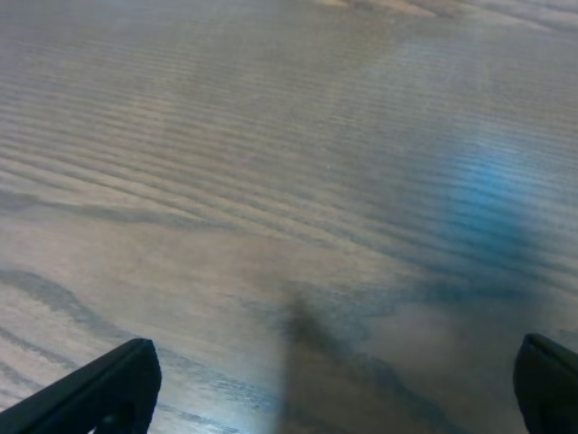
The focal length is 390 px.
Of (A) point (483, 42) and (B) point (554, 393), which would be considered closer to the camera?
(B) point (554, 393)

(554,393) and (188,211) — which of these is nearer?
(554,393)

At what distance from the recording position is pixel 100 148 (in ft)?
0.797

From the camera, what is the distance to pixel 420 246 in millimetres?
185

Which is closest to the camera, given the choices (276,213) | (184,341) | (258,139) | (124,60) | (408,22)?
(184,341)

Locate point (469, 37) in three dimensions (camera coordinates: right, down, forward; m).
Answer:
(0.116, -0.115, 0.240)

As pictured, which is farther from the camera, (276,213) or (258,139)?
(258,139)

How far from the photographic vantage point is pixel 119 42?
0.284 metres

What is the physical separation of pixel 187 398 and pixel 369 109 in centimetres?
17.6

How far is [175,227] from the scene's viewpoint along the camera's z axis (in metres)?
0.211

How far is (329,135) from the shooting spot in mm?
222

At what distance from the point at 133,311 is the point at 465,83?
22.1cm

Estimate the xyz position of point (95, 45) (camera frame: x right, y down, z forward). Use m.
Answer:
(-0.134, -0.120, 0.287)

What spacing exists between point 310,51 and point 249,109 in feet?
0.192

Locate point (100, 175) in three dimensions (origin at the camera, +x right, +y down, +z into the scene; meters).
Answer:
(-0.106, -0.024, 0.234)

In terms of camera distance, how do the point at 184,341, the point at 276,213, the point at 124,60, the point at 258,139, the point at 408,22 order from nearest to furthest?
the point at 184,341
the point at 276,213
the point at 258,139
the point at 408,22
the point at 124,60

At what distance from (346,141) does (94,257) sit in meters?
0.146

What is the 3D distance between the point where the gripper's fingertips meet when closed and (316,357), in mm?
81

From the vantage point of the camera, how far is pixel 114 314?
19.5cm

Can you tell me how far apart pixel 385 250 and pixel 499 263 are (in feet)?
0.175

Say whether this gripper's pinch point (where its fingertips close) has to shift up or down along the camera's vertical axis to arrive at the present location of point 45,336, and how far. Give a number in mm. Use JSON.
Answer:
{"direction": "down", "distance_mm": 23}

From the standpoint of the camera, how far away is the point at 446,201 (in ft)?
0.633

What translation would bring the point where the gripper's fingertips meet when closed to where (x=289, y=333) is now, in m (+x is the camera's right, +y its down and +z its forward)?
(-0.008, 0.018, 0.082)

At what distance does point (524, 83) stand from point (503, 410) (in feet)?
0.592

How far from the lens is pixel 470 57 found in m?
0.233

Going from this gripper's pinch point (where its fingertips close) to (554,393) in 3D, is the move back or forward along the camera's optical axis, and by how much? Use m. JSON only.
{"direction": "back", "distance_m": 0.024}

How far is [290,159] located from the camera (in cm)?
21.9
